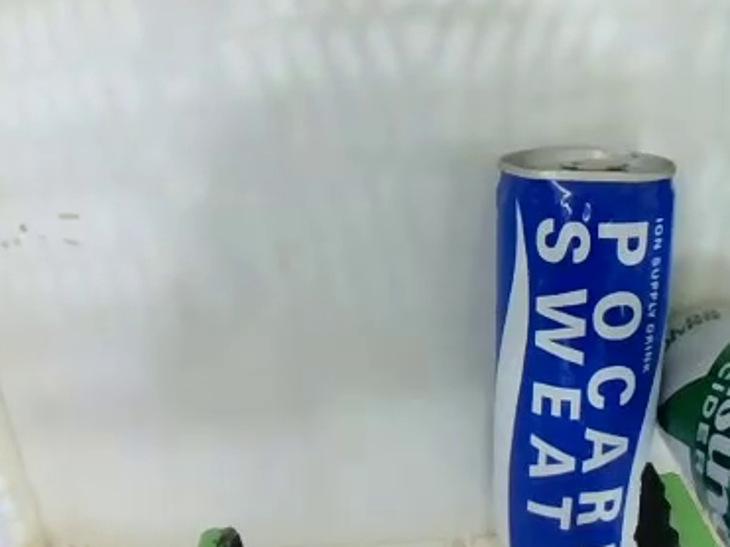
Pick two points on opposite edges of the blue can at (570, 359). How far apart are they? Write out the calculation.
Actual size ≈ 4.8 cm
Edges: (497, 359), (662, 360)
Size in pixels = sqrt((662 - 497)^2 + (360 - 359)^2) = 165 px
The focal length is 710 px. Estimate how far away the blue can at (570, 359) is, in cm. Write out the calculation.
Depth = focal length * actual size / size in pixels = 710 * 4.8 / 165 = 20.7 cm
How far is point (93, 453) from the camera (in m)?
0.263
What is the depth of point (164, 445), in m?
0.261
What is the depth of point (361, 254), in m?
0.235
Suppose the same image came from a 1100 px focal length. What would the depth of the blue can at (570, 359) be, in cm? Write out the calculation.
Depth = focal length * actual size / size in pixels = 1100 * 4.8 / 165 = 32.0 cm
